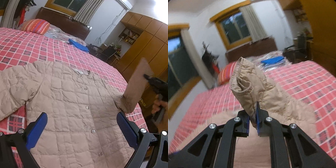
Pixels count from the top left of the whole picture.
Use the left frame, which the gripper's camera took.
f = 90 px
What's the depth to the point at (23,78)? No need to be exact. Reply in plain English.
The camera depth at the point at (23,78) is 24 cm.
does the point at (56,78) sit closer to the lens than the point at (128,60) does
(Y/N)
Y.
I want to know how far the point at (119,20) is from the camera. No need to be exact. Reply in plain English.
In camera coordinates, the point at (119,20) has a depth of 238 cm.
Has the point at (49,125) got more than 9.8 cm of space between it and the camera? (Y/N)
Y.
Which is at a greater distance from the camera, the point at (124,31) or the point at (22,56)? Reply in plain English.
Of the point at (124,31) and the point at (22,56), the more distant from the viewpoint is the point at (124,31).
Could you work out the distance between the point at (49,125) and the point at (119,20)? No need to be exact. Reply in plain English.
The Euclidean distance from the point at (49,125) to the point at (119,20) measures 364 cm.
